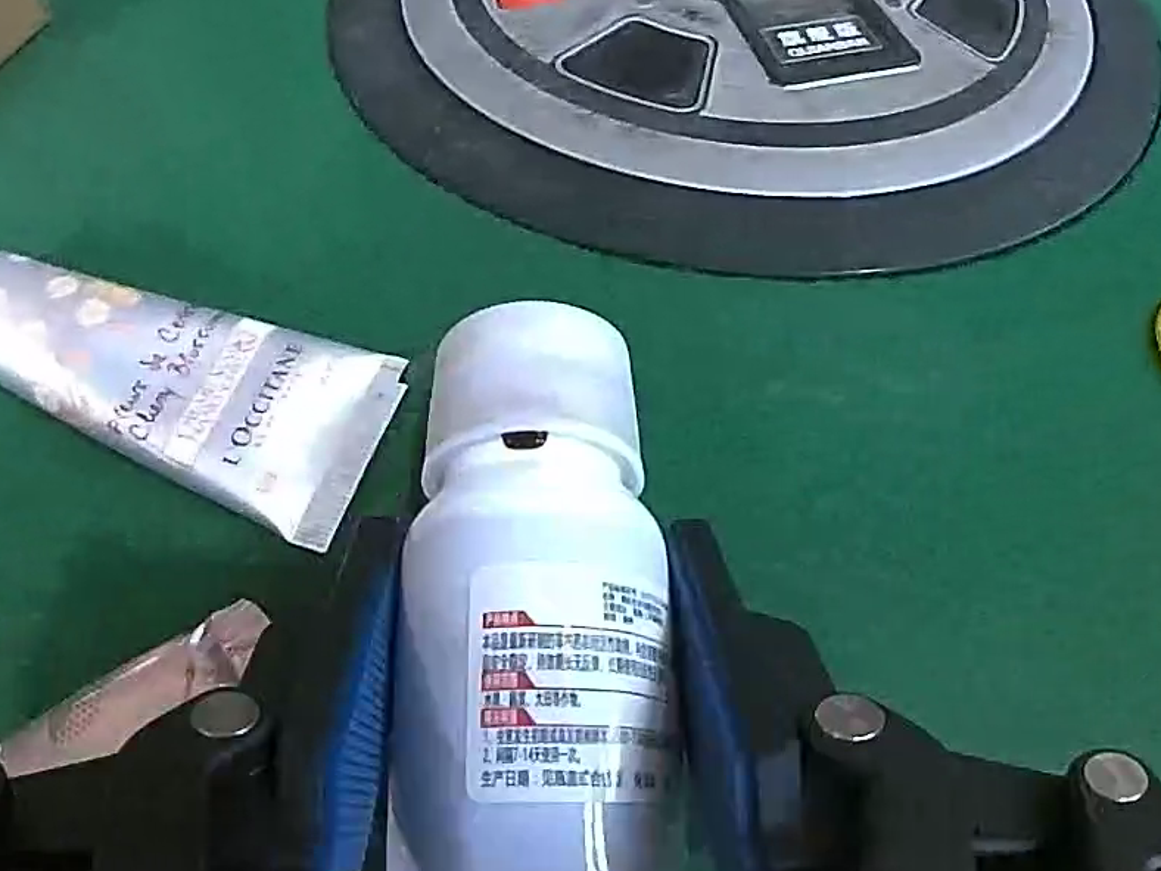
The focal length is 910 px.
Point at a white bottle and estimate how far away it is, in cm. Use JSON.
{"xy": [534, 690], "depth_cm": 8.9}
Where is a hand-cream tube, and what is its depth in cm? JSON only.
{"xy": [262, 417], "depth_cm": 14.5}
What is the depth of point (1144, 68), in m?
0.187
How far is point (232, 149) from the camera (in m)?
0.202
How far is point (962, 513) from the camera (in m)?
0.128
